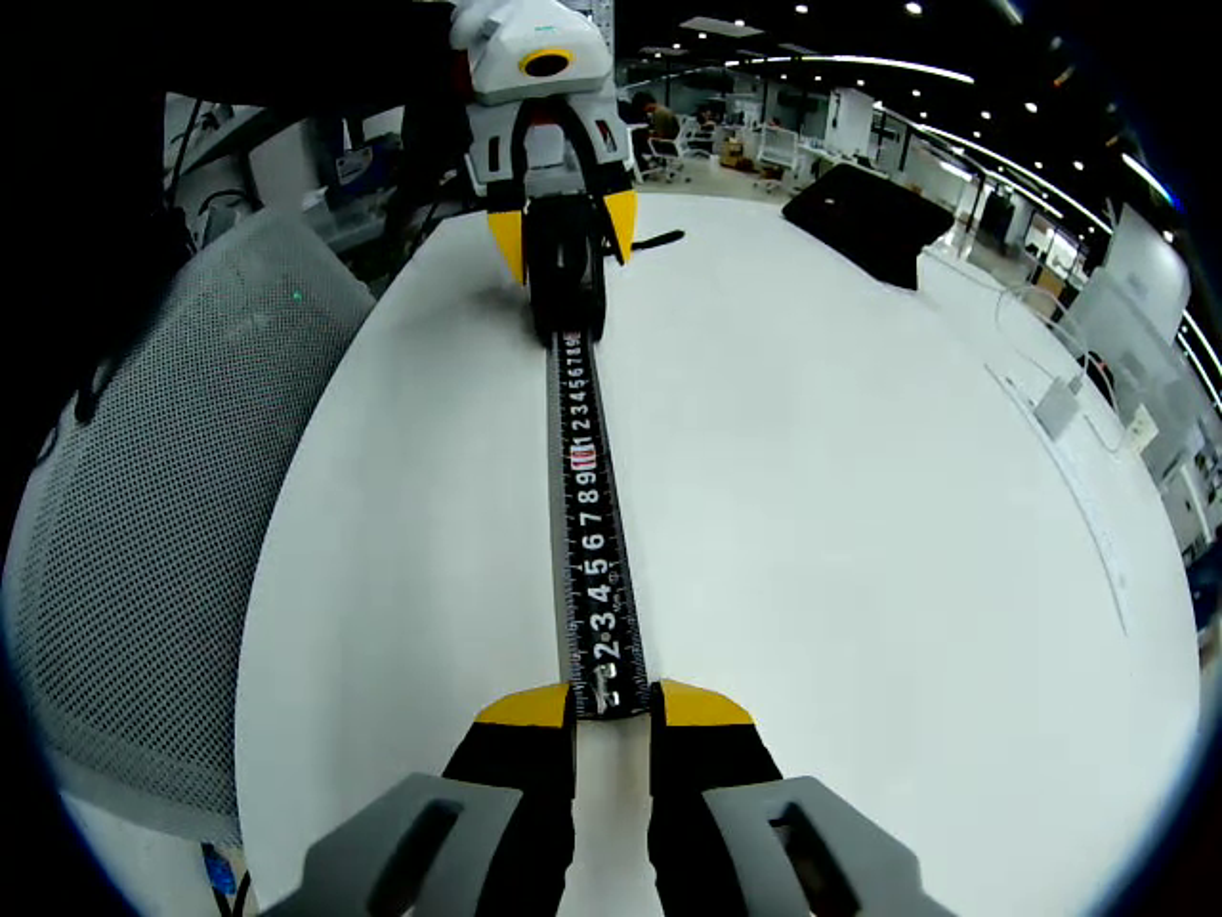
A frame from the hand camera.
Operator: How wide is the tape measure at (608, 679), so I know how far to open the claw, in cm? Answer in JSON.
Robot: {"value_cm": 2.6}
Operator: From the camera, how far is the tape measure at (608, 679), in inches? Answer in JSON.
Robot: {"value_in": 4.5}
